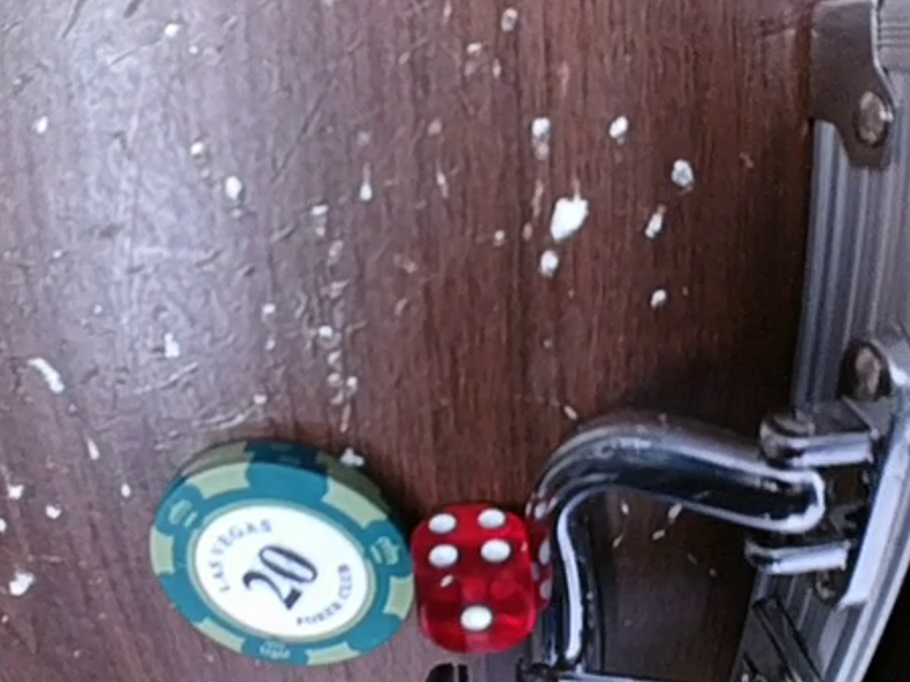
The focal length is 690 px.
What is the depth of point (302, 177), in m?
0.078
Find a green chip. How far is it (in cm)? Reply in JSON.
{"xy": [278, 547], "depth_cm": 9.0}
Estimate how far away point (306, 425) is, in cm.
9.1
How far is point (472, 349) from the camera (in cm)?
8.8
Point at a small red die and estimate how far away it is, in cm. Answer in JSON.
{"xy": [480, 583], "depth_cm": 8.7}
